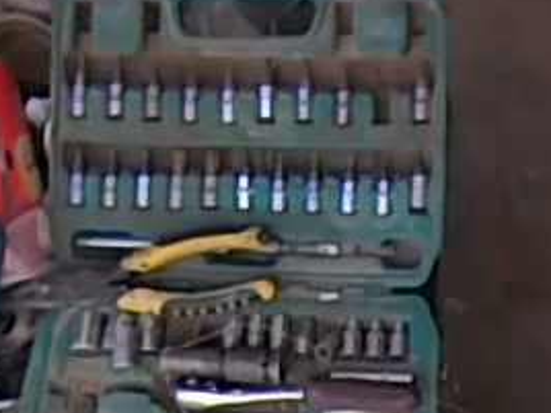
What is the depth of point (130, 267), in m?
0.688
